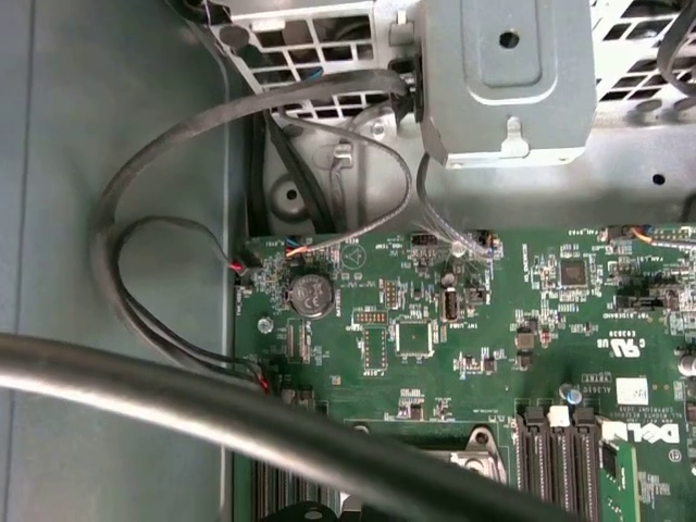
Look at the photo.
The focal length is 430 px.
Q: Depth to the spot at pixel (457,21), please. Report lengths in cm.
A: 13.0cm
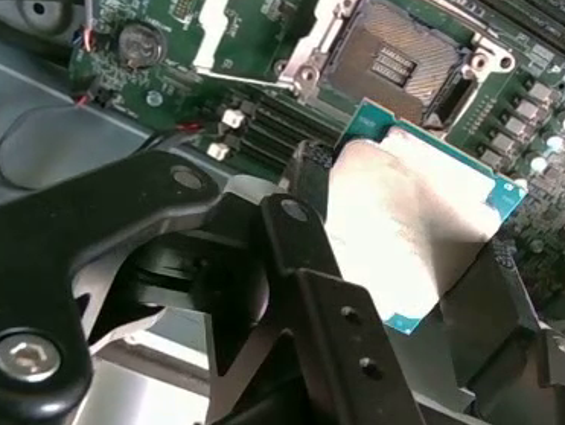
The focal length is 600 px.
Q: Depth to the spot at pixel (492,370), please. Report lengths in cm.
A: 12.6cm
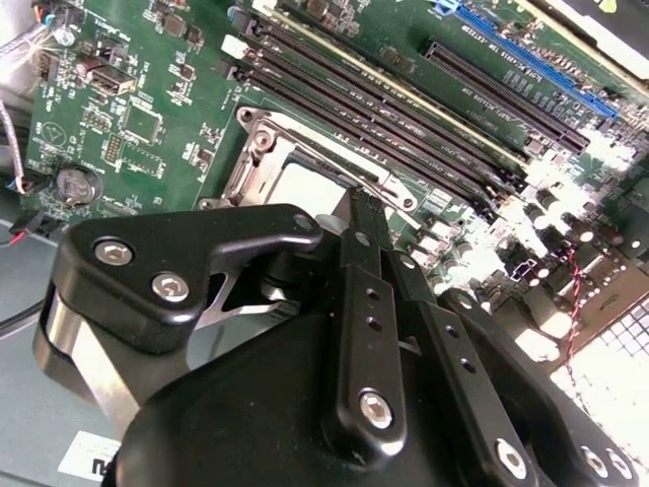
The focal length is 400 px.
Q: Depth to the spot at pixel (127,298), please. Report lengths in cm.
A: 6.8cm
